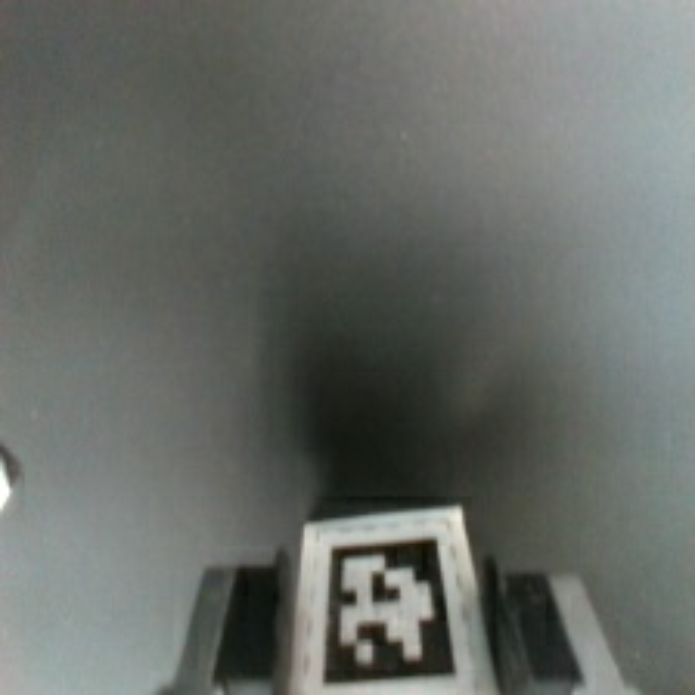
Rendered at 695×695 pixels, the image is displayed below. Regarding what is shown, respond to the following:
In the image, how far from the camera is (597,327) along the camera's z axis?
9.0 cm

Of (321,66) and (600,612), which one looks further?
(600,612)

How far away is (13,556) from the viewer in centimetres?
9.9

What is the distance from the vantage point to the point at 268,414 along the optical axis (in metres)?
0.093

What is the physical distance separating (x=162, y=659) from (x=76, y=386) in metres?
0.037

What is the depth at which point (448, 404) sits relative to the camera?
0.092 metres

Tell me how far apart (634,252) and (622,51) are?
0.020m

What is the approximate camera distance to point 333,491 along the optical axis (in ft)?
0.316

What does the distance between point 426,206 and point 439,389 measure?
0.020 meters

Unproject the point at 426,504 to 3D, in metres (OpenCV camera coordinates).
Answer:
(0.015, 0.018, 0.097)

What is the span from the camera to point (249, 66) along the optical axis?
0.264ft

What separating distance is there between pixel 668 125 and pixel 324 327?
6.2 cm

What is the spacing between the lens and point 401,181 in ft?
0.275

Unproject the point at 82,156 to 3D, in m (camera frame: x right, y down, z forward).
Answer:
(-0.045, -0.018, 0.083)

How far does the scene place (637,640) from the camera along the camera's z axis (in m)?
0.104

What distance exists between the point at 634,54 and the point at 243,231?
0.067m

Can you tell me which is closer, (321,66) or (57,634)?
(321,66)

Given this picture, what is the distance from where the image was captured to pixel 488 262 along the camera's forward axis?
0.087 metres

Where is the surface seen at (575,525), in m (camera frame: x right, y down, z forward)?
(0.045, 0.021, 0.098)
